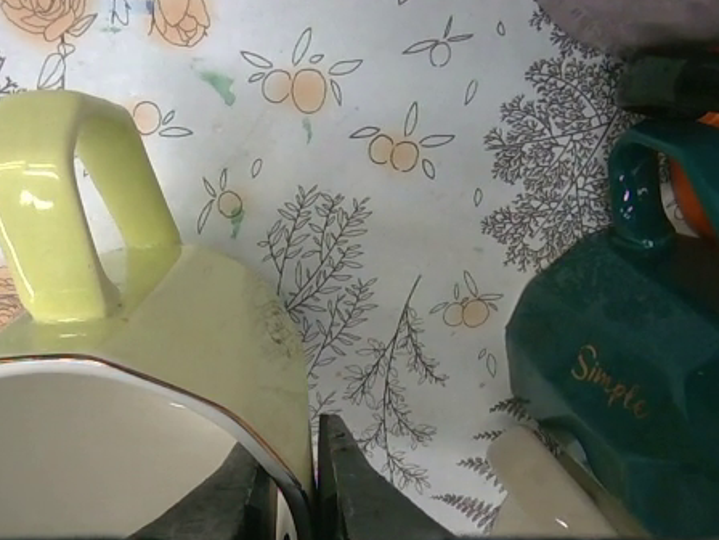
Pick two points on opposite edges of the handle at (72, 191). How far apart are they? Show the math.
Actual size ≈ 3.7 cm
Endpoints: (35, 90), (115, 309)
Size in the image = √((115 − 35)² + (309 − 90)²) = 233 px
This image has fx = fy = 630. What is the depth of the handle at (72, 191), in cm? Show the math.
Distance from the camera = focal length × actual size ÷ size in the image = 630 × 3.7 ÷ 233 = 10.0 cm
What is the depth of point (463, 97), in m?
0.197
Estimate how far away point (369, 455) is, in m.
0.244
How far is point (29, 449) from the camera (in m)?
0.133
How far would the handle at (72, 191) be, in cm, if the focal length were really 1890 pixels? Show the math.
Distance from the camera = focal length × actual size ÷ size in the image = 1890 × 3.7 ÷ 233 = 30.0 cm
